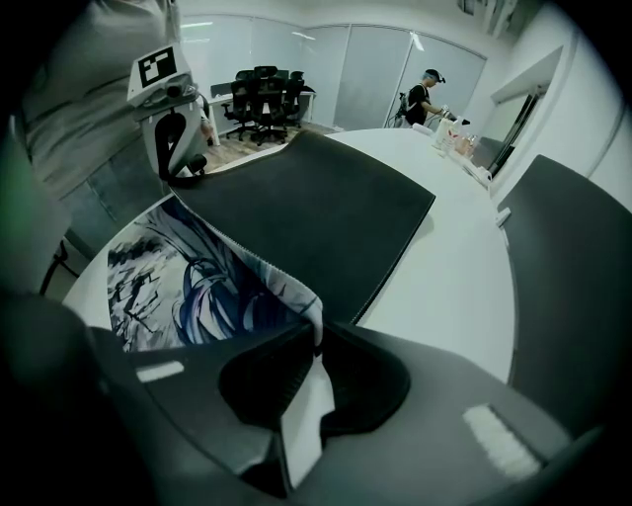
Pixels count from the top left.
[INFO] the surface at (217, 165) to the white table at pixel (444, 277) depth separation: 1405 millimeters.
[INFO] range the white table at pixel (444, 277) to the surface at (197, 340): 300 millimeters.
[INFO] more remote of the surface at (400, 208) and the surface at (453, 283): The surface at (400, 208).
